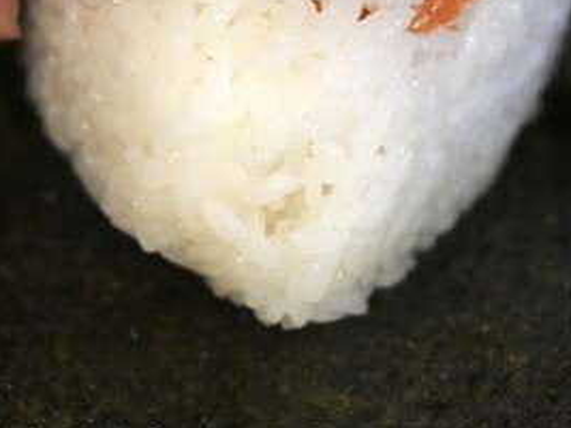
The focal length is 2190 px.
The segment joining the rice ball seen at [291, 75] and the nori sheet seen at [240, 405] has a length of 0.042 metres.
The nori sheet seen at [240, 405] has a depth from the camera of 0.279 metres.
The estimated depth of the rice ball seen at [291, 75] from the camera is 0.279 metres.
